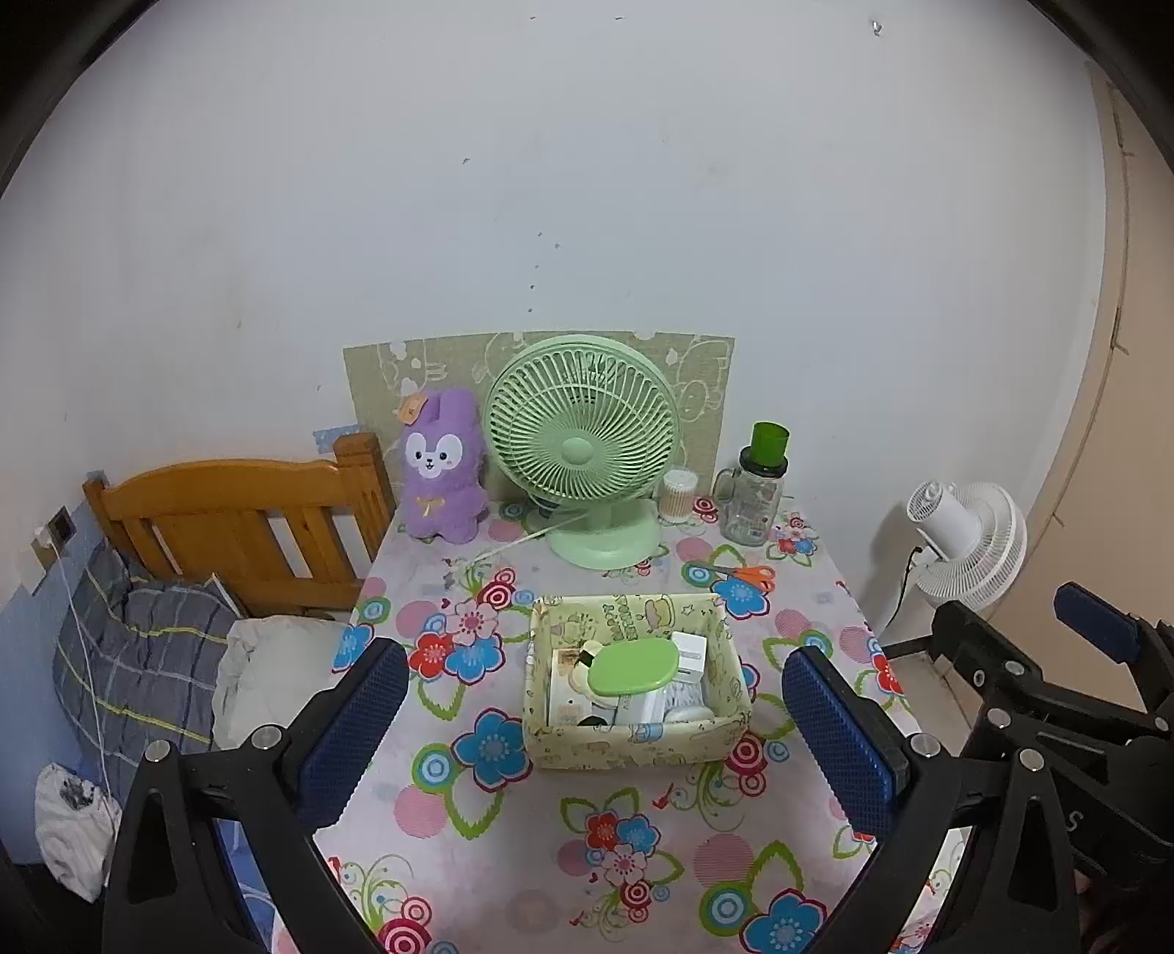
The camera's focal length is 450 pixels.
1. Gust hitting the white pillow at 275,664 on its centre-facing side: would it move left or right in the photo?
left
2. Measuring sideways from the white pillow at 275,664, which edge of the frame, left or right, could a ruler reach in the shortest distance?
left
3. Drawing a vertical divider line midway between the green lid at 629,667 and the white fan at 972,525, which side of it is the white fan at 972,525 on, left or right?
right
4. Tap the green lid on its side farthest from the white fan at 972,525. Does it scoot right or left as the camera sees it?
right
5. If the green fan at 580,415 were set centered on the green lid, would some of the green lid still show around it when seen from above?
no
